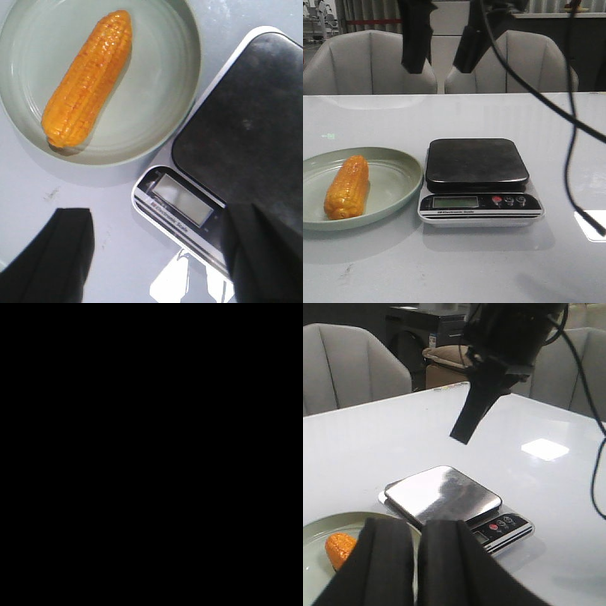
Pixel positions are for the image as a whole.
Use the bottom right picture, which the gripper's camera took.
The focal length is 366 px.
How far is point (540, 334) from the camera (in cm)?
33.2
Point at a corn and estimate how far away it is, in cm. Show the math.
Location: (341, 549)
Opposite edges: (329, 559), (347, 534)
Span in pixels = √((347 - 329)² + (559 - 534)²) = 31 px
Actual span ≈ 3.6 cm
Distance from the camera = focal length × actual span / span in pixels = 366 × 3.6 / 31 = 42.5 cm
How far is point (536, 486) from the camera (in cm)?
64.1
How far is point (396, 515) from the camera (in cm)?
53.4
